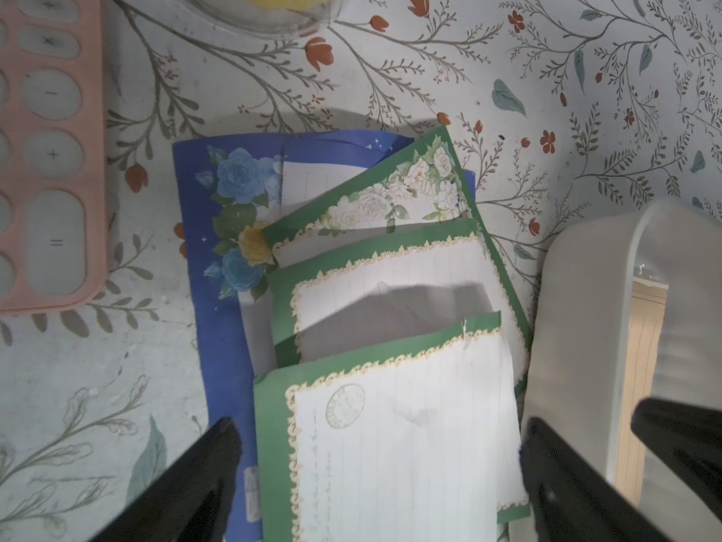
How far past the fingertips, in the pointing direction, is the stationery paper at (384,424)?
0.045 meters
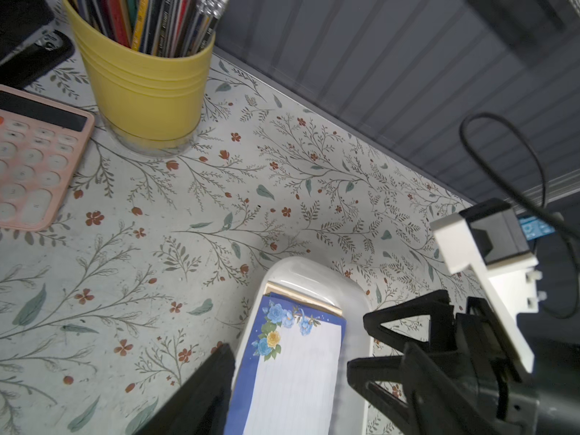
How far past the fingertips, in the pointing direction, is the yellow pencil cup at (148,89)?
0.188 meters
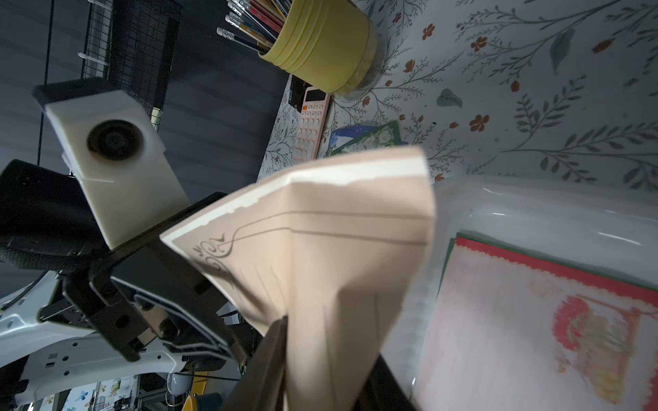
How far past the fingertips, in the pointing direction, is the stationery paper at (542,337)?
0.046 meters
